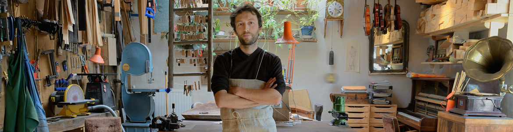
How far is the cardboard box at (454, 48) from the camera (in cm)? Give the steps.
Edge pixels: (445, 54), (462, 44)
Physical size across the line of sight ≈ 29.7 cm
Size in the image = √((462 - 445)² + (54 - 44)²) = 20 px
Focal length ≈ 310 px
Depth = focal length · physical size / size in the image = 310 · 29.7 / 20 = 460.4 cm
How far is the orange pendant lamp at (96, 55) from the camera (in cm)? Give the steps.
Edge pixels: (97, 47), (97, 63)
Physical size across the line of sight ≈ 27.2 cm
Size in the image = 63 - 47 = 16 px
Depth = focal length · physical size / size in the image = 310 · 27.2 / 16 = 527.0 cm
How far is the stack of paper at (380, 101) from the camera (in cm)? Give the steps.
Edge pixels: (370, 100), (390, 101)
Physical size across the line of sight ≈ 37.8 cm
Size in the image = √((390 - 370)² + (101 - 100)²) = 20 px
Depth = focal length · physical size / size in the image = 310 · 37.8 / 20 = 585.9 cm
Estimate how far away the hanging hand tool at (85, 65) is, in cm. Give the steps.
Edge pixels: (82, 54), (86, 73)
Physical size across the line of sight ≈ 33.8 cm
Size in the image = √((86 - 82)² + (73 - 54)²) = 19 px
Depth = focal length · physical size / size in the image = 310 · 33.8 / 19 = 551.5 cm
